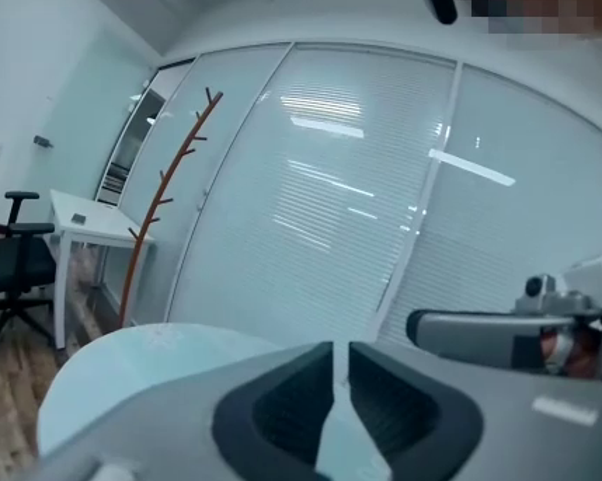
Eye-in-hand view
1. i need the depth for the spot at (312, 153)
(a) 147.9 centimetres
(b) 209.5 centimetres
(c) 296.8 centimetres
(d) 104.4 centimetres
d
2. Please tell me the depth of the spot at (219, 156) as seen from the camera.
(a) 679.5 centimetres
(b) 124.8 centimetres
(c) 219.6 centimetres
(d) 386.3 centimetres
b
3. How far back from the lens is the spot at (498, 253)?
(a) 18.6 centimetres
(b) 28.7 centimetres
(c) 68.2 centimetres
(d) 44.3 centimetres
c
